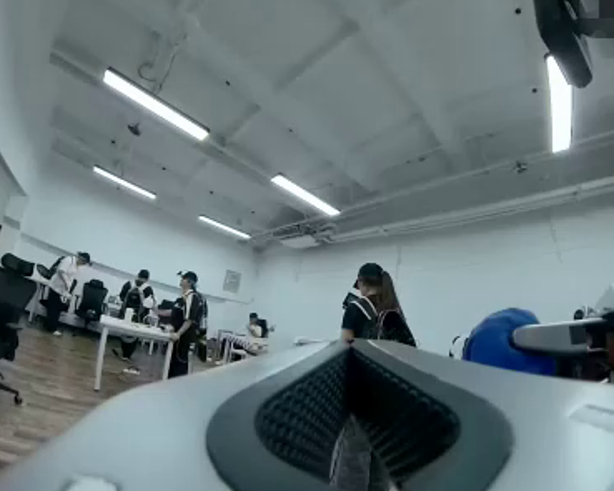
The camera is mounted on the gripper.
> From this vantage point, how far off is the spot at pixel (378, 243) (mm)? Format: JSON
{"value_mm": 4491}
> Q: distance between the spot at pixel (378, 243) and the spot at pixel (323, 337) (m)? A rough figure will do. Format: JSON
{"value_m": 2.03}
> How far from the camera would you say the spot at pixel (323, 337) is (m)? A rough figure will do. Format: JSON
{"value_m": 4.64}
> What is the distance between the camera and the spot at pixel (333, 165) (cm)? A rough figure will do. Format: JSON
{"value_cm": 393}
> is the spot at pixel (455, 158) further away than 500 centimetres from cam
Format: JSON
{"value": false}
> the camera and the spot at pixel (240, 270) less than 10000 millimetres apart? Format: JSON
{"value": true}
